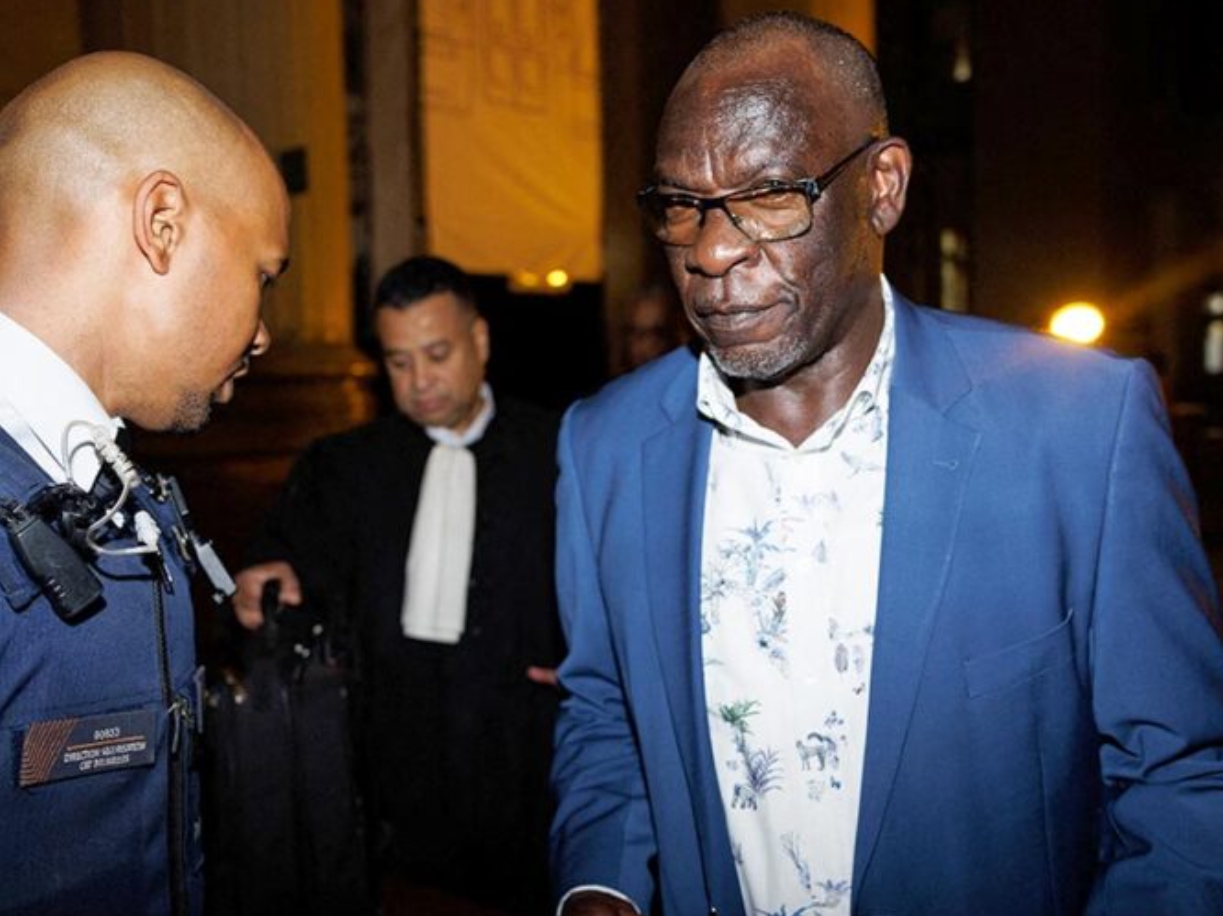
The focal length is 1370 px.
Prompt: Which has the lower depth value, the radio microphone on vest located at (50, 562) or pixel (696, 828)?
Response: The nearer one is the radio microphone on vest located at (50, 562).

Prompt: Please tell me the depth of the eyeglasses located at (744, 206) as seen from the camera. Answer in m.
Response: The eyeglasses located at (744, 206) sits about 0.932 m away.

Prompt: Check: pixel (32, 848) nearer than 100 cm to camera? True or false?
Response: True.

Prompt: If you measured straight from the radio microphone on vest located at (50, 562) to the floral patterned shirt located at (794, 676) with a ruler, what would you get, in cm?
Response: Close to 48.6 cm.

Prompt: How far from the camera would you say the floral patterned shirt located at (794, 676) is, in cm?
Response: It's about 94.3 cm away.

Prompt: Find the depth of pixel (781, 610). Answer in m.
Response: Close to 0.952 m.

